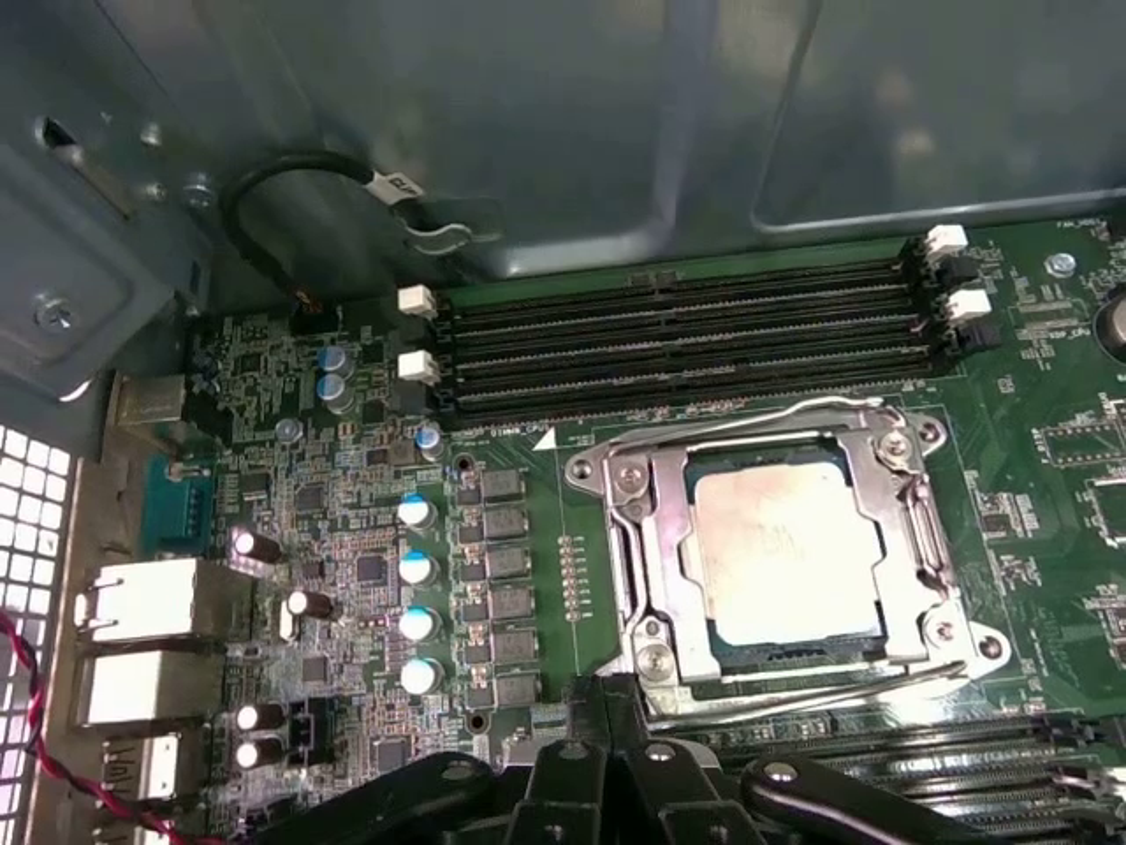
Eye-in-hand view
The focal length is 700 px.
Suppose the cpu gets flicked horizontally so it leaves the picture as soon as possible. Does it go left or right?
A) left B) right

B

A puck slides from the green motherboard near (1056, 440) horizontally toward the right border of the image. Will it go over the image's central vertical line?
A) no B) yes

A

